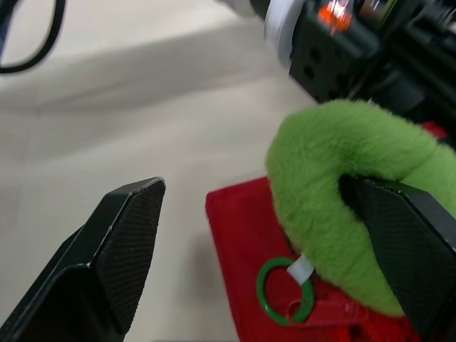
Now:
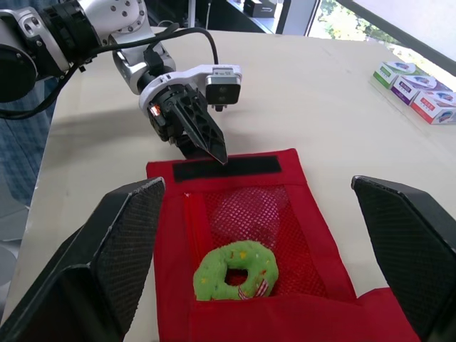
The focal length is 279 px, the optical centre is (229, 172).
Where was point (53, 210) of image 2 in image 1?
[18, 148]
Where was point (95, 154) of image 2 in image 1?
[81, 58]
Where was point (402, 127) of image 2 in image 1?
out of view
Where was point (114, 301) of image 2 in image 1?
on the gripper
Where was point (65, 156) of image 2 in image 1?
[35, 66]
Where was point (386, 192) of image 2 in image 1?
on the gripper
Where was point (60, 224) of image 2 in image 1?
[28, 169]
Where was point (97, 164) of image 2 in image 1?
[85, 72]
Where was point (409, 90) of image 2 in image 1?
out of view
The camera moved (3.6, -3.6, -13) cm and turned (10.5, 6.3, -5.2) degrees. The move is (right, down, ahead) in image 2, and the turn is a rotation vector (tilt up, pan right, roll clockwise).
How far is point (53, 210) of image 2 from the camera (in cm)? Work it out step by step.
In image 1: (18, 148)
Lens distortion: small
With the camera's turn undone = (18, 148) rotated by (-10.5, -6.3, 5.2) degrees = (-32, 177)
Parallax in x = -32 − 53 = -85 px
Pixels from centre = -32 − 229 = -261 px
Depth = (focal length × move right − pixels from centre × move ahead) / parallax = (279 × 3.6 − (-261) × (-13)) / (-85) = (1004.4 − 3393) / (-85) = -2388.6 / (-85) = 28.1 cm
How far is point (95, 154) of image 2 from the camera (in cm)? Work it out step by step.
In image 1: (81, 58)
Lens distortion: small
With the camera's turn undone = (81, 58) rotated by (-10.5, -6.3, 5.2) degrees = (59, 95)
Parallax in y = 95 − 154 = -59 px
Pixels from centre = 95 − 172 = -77 px
Depth = (focal length × move down − pixels from centre × move ahead) / parallax = (279 × (-3.6) − (-77) × (-13)) / (-59) = (-1004.4 − 1001) / (-59) = -2005.4 / (-59) = 34.0 cm
